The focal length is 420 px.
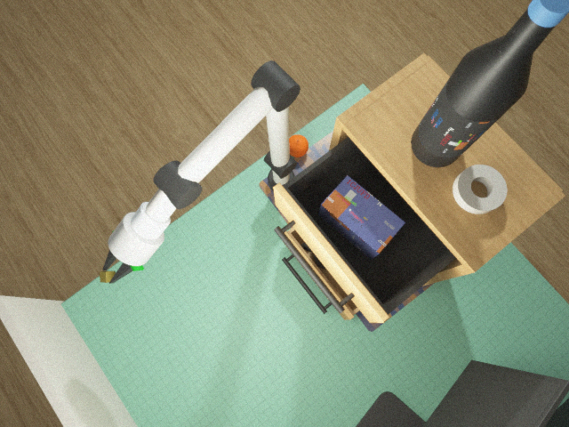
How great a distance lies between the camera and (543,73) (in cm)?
223.8

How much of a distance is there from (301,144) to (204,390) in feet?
2.229

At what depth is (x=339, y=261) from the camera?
2.045 ft

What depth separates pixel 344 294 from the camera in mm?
1088

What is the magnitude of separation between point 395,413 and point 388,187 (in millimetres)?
599

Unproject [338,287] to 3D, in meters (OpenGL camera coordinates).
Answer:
(0.138, -0.191, -1.093)

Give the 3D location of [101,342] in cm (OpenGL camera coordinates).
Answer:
(-46.9, -33.2, -108.5)

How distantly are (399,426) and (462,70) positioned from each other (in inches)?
34.41

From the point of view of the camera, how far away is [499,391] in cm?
76.4

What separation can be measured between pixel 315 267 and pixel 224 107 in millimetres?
1425

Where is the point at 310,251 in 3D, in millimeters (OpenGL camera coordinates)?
(67, -97, -1089)

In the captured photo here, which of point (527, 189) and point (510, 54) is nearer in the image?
point (510, 54)

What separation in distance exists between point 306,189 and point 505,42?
41.0 cm

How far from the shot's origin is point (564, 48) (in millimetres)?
2273

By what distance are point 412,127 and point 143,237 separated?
0.483 meters

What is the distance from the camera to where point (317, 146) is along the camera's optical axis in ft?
3.967

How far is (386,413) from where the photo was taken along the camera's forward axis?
103.0 cm

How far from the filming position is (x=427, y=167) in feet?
2.095

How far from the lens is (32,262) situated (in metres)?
2.020
